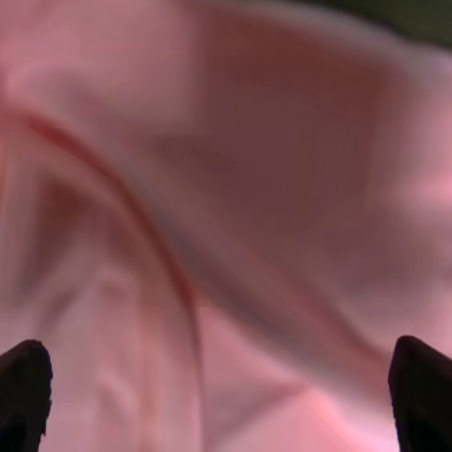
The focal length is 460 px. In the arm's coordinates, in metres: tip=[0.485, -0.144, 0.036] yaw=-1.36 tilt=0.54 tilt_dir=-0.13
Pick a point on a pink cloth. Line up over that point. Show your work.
Pink cloth: pixel (258, 189)
Going straight down, the gripper lands at: (180, 318)
Error right in the image: about 0.025 m
Error up in the image: about 0.040 m
Image right, in the arm's axes = (cos(yaw), sin(yaw)) = (cos(-1.36), sin(-1.36)) = (0.209, -0.978)
Image up, in the arm's axes = (-sin(yaw), cos(yaw)) = (0.978, 0.209)
Move = error right * image right + error up * image up = 0.025 * (0.209, -0.978) + 0.040 * (0.978, 0.209) = (0.044, -0.016) m
Goal = tip + move = (0.485, -0.144) + (0.044, -0.016) = (0.529, -0.160) m
Distance to move = sqrt(0.044^2 + (-0.016)^2) = 0.047 m
Lined up already (within 0.02 m)? 0.047 >= 0.02, so no
